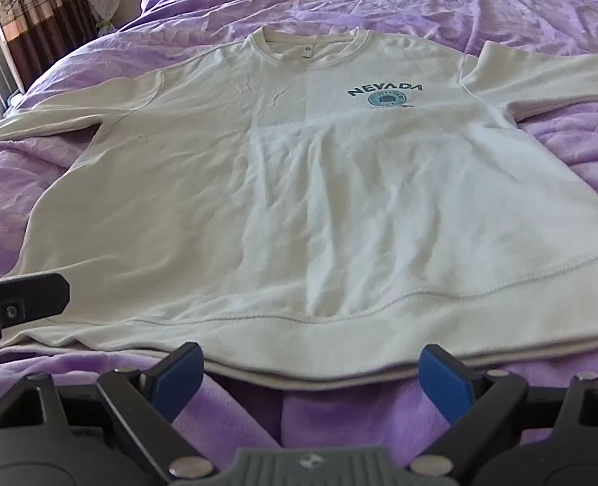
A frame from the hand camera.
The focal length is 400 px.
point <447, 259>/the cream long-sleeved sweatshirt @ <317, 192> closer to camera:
Point <447, 259>.
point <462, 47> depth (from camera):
56.7 cm.
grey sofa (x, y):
No grey sofa in view.
